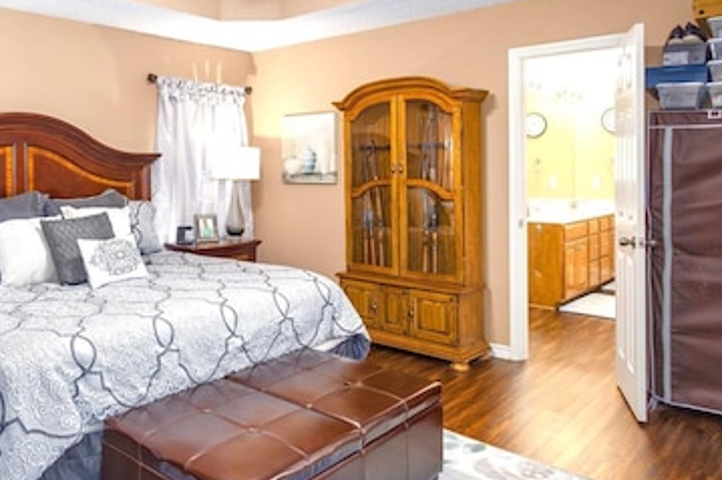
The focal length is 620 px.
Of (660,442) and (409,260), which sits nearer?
(660,442)

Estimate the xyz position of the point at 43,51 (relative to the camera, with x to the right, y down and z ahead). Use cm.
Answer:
(-213, -126, 380)

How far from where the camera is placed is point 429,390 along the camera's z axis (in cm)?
265

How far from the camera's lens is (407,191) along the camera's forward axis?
4.47 m

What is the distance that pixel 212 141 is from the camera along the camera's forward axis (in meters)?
5.08

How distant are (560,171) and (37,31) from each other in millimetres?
5696

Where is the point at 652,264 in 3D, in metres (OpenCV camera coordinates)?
(1.50, 0.10, 3.65)

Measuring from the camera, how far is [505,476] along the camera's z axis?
9.46 feet

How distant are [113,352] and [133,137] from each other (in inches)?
106

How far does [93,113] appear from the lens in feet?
13.7

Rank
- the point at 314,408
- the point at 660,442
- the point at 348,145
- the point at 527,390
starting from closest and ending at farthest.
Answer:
the point at 314,408
the point at 660,442
the point at 527,390
the point at 348,145

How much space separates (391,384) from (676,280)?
1.84 meters

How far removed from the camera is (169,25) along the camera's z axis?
168 inches

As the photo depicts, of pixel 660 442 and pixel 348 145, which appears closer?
pixel 660 442

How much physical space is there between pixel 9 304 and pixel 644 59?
346cm

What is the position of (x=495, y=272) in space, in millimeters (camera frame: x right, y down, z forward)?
(872, 195, 4481)

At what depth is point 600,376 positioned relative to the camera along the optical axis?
13.9 ft

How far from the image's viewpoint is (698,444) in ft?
10.9

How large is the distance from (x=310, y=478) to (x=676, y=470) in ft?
5.82

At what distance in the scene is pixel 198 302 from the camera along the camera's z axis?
266 cm

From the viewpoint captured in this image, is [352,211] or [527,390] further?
[352,211]

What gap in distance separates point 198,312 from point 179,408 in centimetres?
42

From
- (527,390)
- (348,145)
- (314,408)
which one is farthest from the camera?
(348,145)
